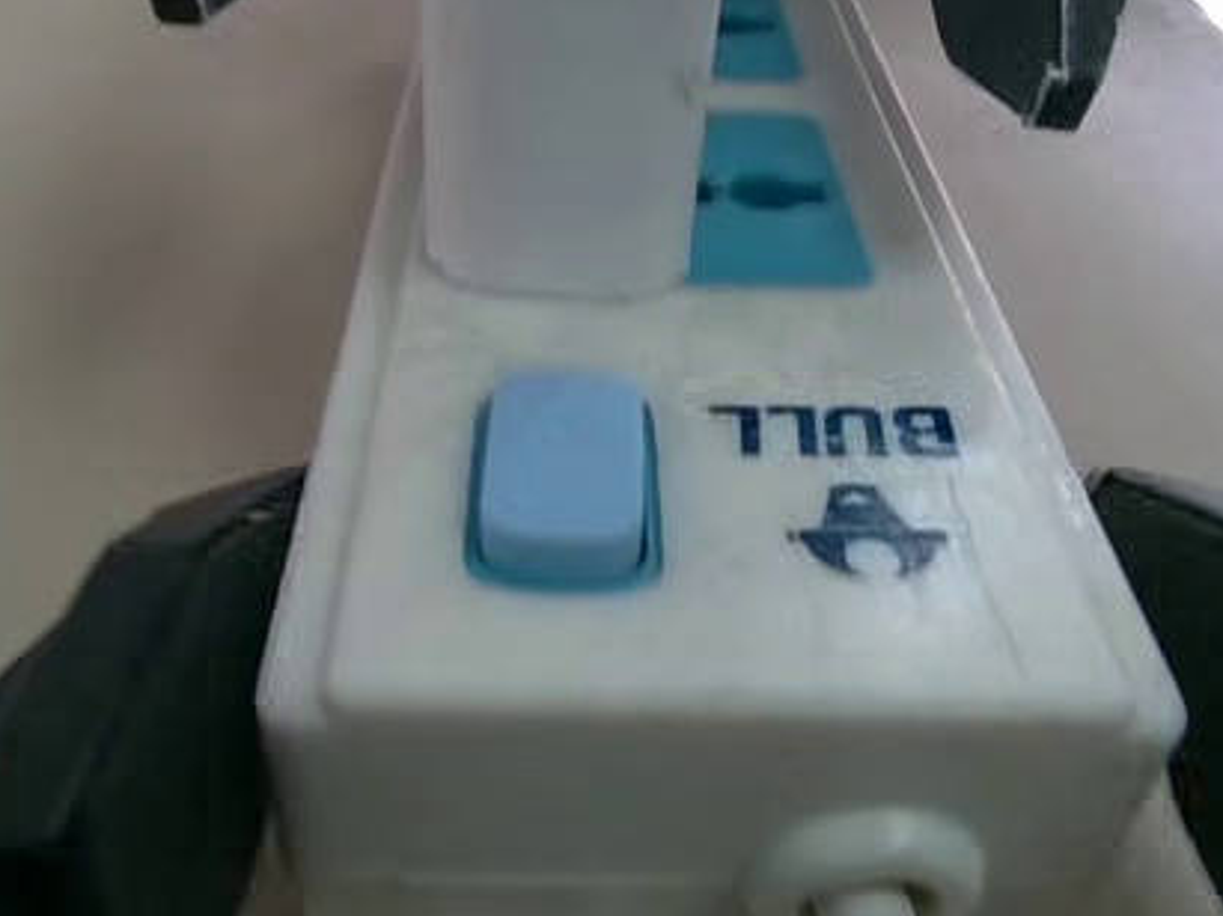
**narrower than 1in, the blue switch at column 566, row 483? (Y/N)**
Y

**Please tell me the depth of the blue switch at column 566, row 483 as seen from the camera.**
80mm

